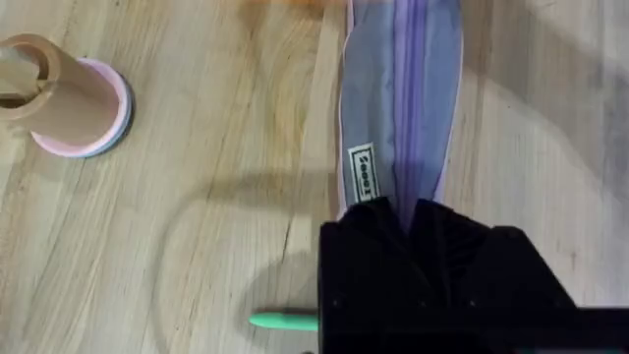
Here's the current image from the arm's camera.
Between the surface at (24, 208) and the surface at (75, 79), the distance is 5 inches.
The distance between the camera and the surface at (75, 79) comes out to 9 inches.
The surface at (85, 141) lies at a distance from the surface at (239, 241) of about 5 inches.
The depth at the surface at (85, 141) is 11 inches.
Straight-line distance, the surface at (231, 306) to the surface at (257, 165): 4 inches.
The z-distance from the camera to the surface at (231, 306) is 10 inches.
